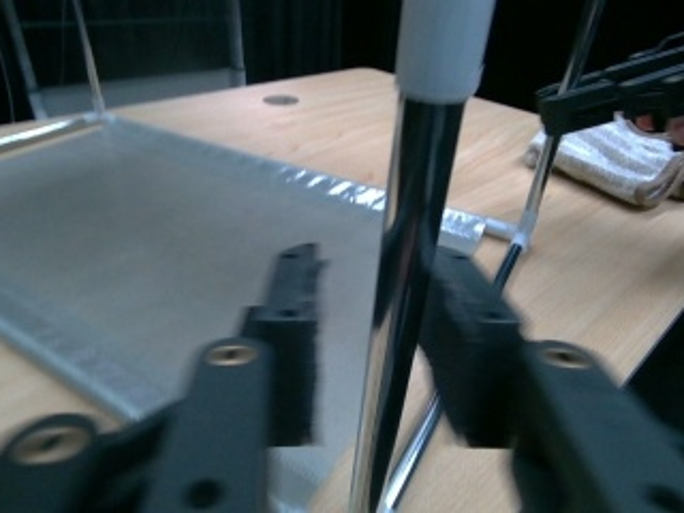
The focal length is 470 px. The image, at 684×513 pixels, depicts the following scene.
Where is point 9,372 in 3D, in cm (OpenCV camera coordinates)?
(-16.6, 5.8, 22.4)

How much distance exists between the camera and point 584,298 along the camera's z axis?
11.99 inches

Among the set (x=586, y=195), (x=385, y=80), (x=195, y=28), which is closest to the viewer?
(x=586, y=195)

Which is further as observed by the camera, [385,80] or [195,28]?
[195,28]

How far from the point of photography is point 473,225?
37.3cm

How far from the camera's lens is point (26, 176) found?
1.329 feet

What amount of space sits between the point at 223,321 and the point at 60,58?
1734 mm

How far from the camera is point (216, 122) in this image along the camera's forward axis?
1.814ft

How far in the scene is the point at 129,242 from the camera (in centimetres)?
32.6

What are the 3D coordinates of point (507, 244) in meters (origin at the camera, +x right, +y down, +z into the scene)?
(0.124, -0.009, 0.354)

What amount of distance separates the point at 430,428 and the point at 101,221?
11.13 inches

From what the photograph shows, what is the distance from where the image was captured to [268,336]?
7.9 centimetres

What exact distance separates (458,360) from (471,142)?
502 mm

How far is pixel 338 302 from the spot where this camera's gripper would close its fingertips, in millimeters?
173

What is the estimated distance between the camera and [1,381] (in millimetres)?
220

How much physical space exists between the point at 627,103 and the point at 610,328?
130 mm

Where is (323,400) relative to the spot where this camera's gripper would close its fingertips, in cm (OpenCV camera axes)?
(-1.5, 6.2, 10.9)

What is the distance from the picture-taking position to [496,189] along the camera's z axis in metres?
0.437

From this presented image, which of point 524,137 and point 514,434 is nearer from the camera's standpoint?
point 514,434

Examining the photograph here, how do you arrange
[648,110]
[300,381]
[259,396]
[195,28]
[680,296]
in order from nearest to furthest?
[259,396], [300,381], [648,110], [680,296], [195,28]

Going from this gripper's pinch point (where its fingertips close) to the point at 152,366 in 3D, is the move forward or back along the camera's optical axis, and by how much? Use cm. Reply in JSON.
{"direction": "forward", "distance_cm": 12.0}

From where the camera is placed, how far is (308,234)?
0.350 metres

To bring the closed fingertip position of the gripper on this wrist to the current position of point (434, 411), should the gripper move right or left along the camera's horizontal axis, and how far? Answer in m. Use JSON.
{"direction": "right", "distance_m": 0.038}

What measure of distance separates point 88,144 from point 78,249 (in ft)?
0.696

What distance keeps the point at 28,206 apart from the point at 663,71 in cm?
44.5

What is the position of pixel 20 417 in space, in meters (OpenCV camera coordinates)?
(-0.146, 0.073, 0.204)

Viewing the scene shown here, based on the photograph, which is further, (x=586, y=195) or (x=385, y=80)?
(x=385, y=80)
